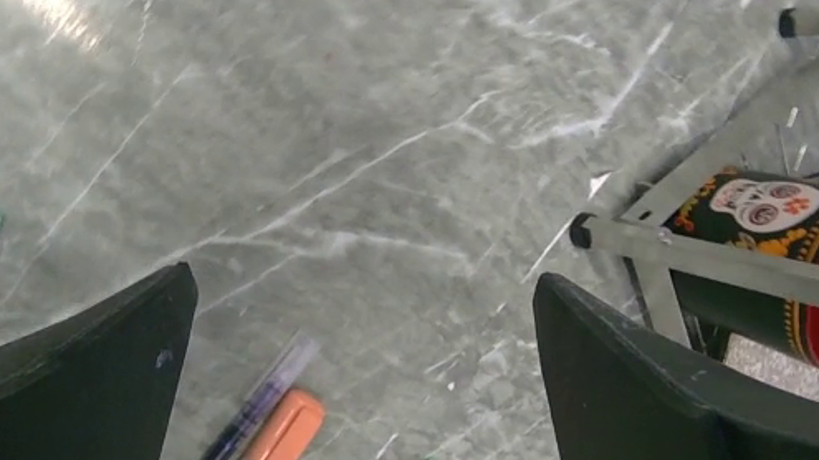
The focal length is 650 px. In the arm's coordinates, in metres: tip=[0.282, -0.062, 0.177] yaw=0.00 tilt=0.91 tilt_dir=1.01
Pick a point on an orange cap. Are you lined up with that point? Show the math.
Orange cap: at (295, 422)
Where the gripper would land if lowered vertically: (169, 198)
Gap right in the picture ≈ 0.051 m
Gap up in the picture ≈ -0.112 m
Picture right, in the arm's axes = (cos(yaw), sin(yaw)) = (cos(0.00), sin(0.00)) = (1.000, 0.000)
Picture up, in the arm's axes = (-sin(yaw), cos(yaw)) = (0.000, 1.000)
Move = gap right × picture right + gap up × picture up = 0.051 × (1.000, 0.000) + (-0.112) × (0.000, 1.000) = (0.051, -0.112) m
New position = tip + move = (0.282, -0.062) + (0.051, -0.112) = (0.333, -0.174) m
Distance to move = √(0.051² + (-0.112)²) = 0.123 m
Lined up (within 0.02 m)? 0.123 ≥ 0.02, so no
